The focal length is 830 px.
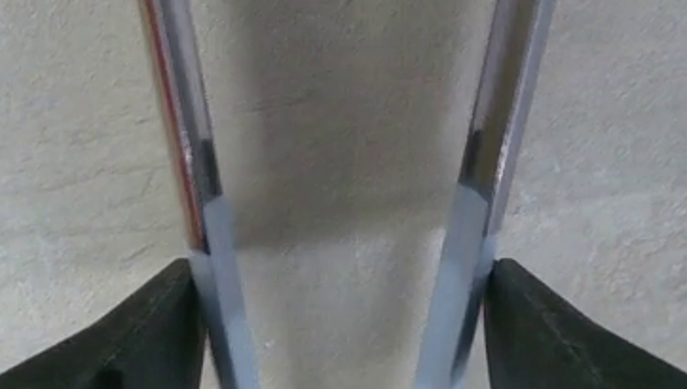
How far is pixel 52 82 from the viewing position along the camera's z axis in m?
0.143

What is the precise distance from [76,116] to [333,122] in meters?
0.046

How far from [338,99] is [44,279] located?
6.6 centimetres

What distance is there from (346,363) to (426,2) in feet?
0.251

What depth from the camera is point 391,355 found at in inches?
6.89

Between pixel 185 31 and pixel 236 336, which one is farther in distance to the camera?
pixel 236 336

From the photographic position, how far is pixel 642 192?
16.6cm

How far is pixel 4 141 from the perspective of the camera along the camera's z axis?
14.6 cm

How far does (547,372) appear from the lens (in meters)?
0.102

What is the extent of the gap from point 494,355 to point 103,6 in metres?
0.089

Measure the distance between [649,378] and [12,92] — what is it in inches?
4.39

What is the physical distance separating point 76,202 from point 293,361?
0.055 meters

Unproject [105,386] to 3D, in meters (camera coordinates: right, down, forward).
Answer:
(-0.026, 0.021, 0.090)

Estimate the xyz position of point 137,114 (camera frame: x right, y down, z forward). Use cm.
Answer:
(-3.7, -1.4, 14.7)

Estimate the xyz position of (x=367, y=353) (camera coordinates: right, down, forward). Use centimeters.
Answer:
(0.5, 3.4, 17.4)

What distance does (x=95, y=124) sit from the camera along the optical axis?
147mm

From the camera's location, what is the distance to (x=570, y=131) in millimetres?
159

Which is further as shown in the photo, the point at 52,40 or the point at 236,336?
the point at 236,336

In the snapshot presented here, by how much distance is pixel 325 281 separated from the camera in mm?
166

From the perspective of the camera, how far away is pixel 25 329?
0.529 ft
